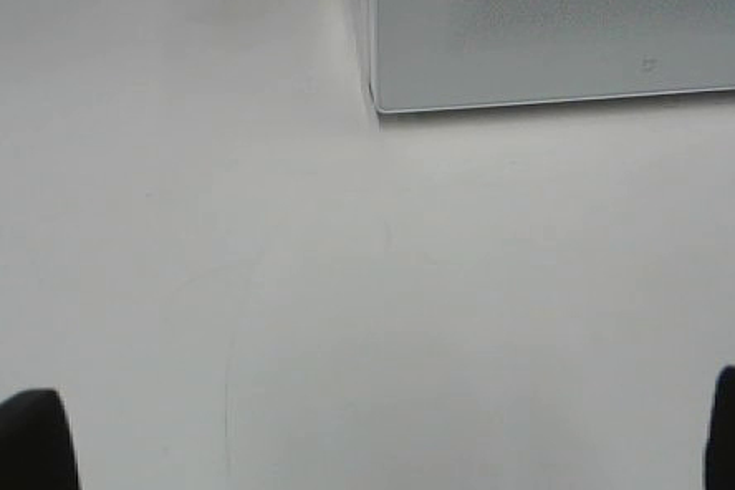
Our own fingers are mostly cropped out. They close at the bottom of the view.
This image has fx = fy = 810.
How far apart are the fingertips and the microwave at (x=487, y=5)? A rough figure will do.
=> 41 cm
